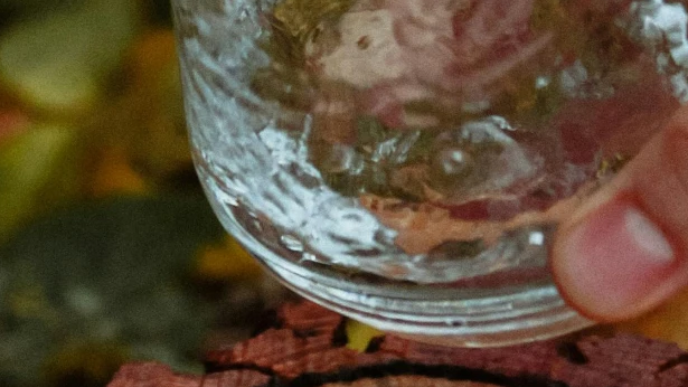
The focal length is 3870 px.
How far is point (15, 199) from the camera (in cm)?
81.4
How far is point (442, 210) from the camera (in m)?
0.547
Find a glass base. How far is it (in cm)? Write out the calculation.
Position in the image: (421, 301)
Opposite edges: (226, 233), (591, 324)
Apparent size = √((591 − 226)² + (324 − 233)²) = 376 px
True size ≈ 5.4 cm
Depth = focal length × true size / apparent size = 3870 × 5.4 / 376 = 55.6 cm
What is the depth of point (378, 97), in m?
0.543
